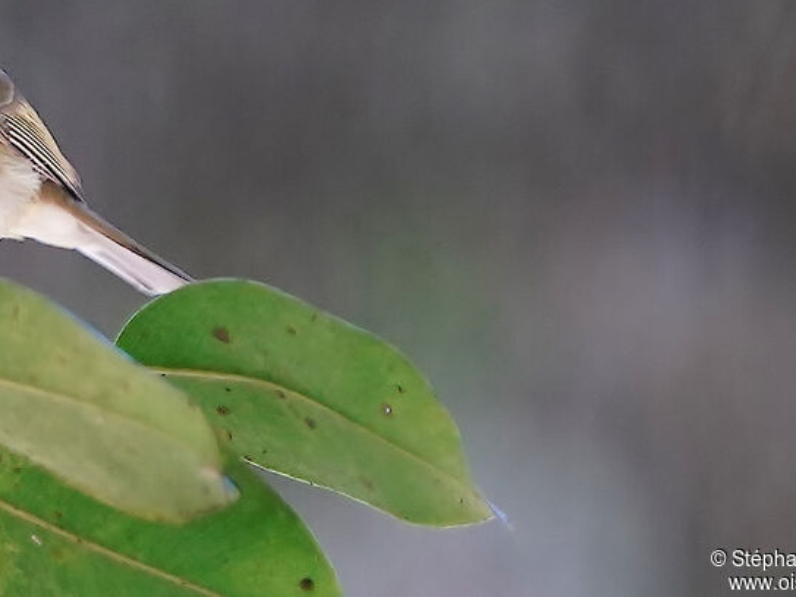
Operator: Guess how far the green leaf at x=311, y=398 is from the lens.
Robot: 0.31 meters
